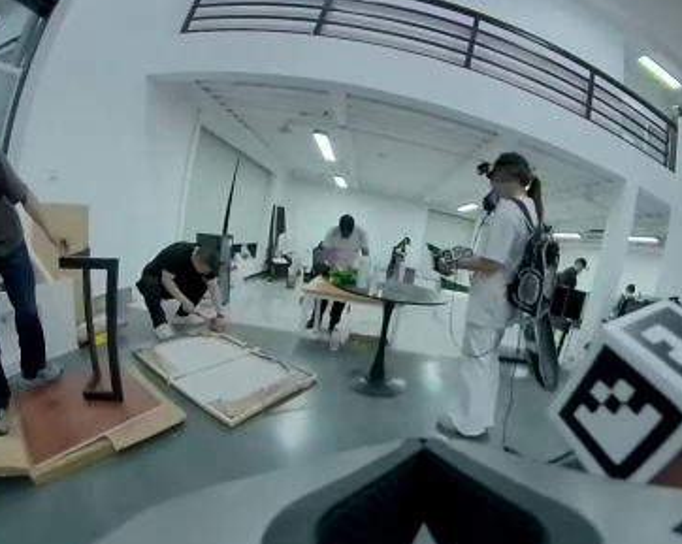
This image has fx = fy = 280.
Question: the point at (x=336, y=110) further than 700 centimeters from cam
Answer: No

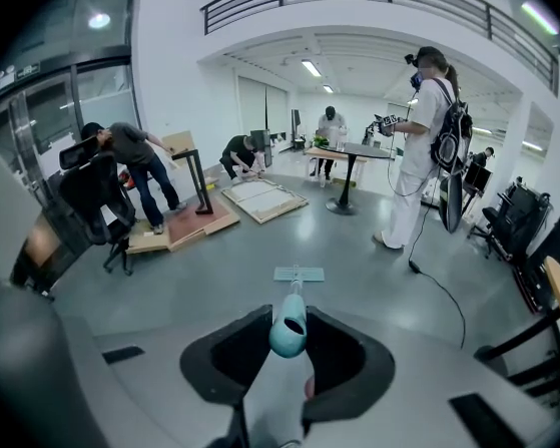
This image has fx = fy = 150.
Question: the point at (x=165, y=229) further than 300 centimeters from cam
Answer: No

